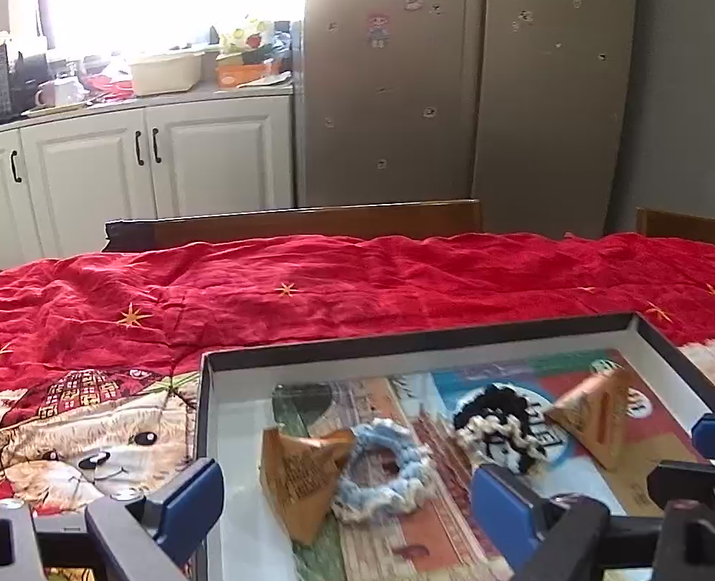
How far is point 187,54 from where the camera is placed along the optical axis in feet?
5.129

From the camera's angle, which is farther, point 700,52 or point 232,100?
point 232,100

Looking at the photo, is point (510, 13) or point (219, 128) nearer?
point (510, 13)

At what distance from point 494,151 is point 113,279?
1.145m

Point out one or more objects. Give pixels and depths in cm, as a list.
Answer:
- shallow black-rimmed box (417, 344): 34.6 cm
- black-and-white scrunchie (496, 423): 26.1 cm
- blue knitted scrunchie (379, 467): 27.8 cm
- red bear-print quilt (72, 329): 39.3 cm

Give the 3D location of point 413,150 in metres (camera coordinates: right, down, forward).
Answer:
(0.142, -0.362, 1.341)

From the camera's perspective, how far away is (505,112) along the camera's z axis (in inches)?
51.96

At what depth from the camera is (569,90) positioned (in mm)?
1314

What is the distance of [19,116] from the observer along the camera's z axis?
145.9 cm

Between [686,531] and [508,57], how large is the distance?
138.6 centimetres

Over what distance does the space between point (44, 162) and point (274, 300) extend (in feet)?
4.941

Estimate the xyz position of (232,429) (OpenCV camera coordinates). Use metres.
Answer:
(-0.075, 0.083, 0.307)

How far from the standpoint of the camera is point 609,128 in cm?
137.8

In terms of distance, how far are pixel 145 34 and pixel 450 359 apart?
1.957m

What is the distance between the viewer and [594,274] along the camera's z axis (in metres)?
0.515

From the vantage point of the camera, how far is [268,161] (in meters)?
1.653

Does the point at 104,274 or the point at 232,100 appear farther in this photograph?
the point at 232,100

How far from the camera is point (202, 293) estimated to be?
45.3 centimetres
